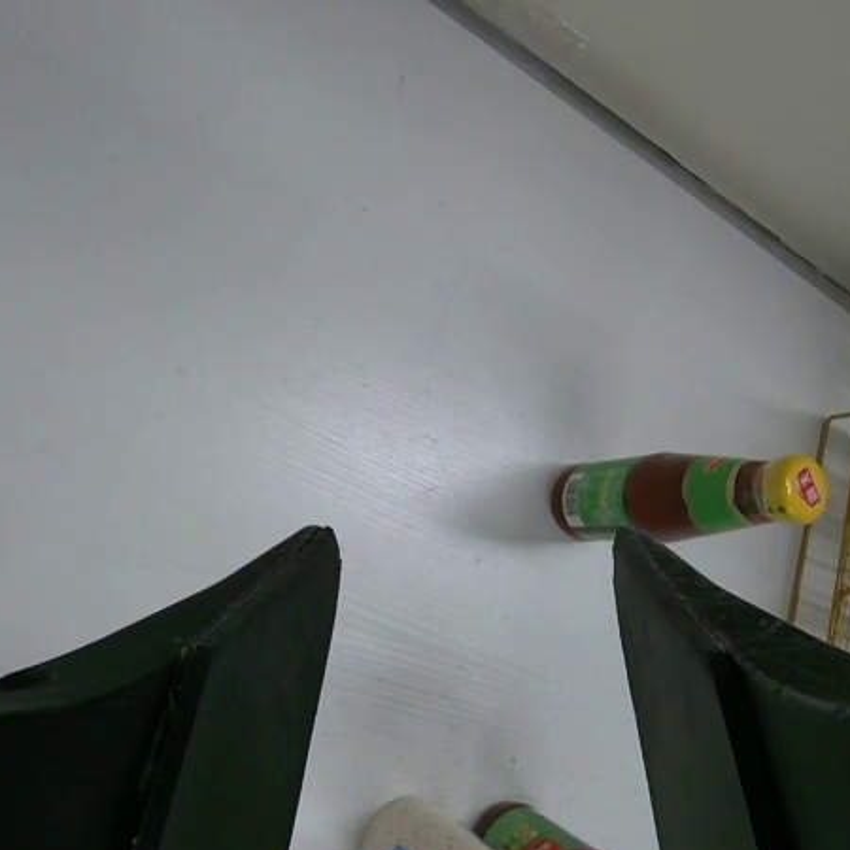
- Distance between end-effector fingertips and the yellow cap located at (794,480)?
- 23.6 cm
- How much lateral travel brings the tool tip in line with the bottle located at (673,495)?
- 9.7 cm to the right
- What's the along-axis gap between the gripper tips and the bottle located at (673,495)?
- 15.4 cm
